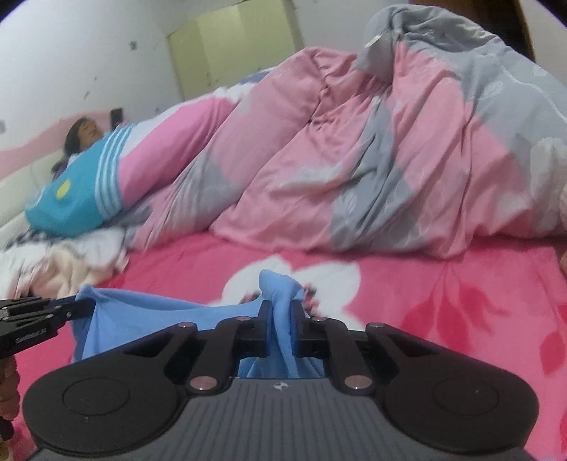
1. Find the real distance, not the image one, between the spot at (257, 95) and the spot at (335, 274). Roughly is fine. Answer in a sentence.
Measured in 3D, the distance from the spot at (257, 95) to the spot at (335, 274) is 42 cm.
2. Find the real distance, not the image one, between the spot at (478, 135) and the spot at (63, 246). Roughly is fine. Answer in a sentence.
Measured in 3D, the distance from the spot at (478, 135) to the spot at (63, 246) is 83 cm.
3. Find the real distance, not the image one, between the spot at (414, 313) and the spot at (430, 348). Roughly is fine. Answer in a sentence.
Measured in 3D, the distance from the spot at (414, 313) to the spot at (430, 348) is 22 cm.
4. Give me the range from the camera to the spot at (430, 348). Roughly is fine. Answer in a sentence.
In this image, the depth of the spot at (430, 348) is roughly 7 cm.
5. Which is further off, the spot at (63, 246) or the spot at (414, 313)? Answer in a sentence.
Of the two, the spot at (63, 246) and the spot at (414, 313), the farther is the spot at (63, 246).
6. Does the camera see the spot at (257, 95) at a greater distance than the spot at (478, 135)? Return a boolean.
true
